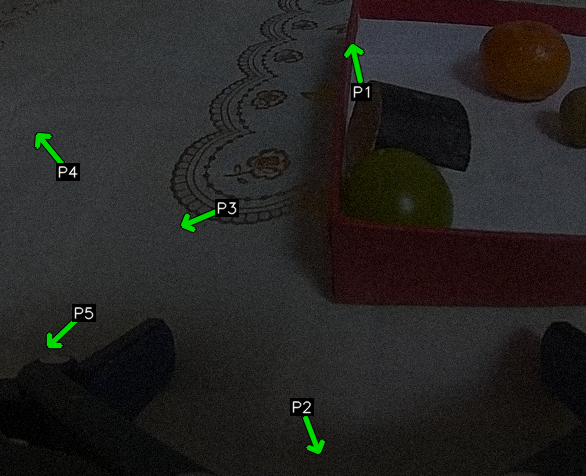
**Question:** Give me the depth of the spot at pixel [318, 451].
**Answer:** 13.6 cm

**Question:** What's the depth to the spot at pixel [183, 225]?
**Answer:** 20.5 cm

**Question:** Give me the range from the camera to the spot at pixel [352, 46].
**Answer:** 24.6 cm

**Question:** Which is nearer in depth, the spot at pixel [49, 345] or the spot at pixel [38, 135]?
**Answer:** The spot at pixel [49, 345]

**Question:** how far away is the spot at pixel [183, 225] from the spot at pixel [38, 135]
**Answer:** 11.4 cm

